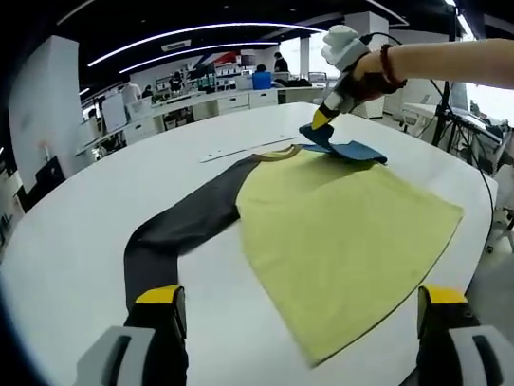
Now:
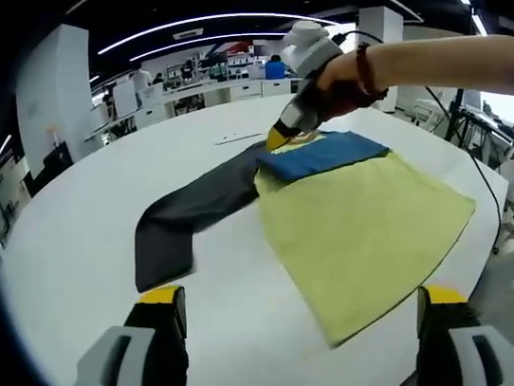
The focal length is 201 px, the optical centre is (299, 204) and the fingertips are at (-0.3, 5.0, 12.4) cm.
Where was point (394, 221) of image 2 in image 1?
[378, 235]
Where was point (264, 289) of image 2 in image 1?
[245, 312]
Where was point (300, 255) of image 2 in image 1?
[281, 277]
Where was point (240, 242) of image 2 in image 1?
[222, 266]
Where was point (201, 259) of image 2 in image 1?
[187, 284]
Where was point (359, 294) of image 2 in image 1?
[340, 313]
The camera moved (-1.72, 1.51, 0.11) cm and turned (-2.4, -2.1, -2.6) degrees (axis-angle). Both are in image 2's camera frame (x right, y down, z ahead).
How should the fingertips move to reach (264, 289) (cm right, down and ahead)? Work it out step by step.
Same point in image 1: (245, 312)
Lens distortion: too large to triangulate
Depth by eye ≈ 18.4 cm
Right of the camera ≈ -3.5 cm
Down from the camera ≈ 8.4 cm
From the fingertips = (right, down, depth) - fingertips = (-3.5, 8.4, 18.4) - (-0.3, 5.0, 12.4) = (-3.2, 3.4, 6.0) cm
Between the fingers? no
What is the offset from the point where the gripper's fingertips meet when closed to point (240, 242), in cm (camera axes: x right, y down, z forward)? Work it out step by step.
Same point in image 1: (222, 266)
Lens distortion: too large to triangulate
Depth by eye ≈ 23.1 cm
Right of the camera ≈ -7.1 cm
Down from the camera ≈ 4.5 cm
From the fingertips = (right, down, depth) - fingertips = (-7.1, 4.5, 23.1) - (-0.3, 5.0, 12.4) = (-6.8, -0.5, 10.7) cm
Between the fingers? no
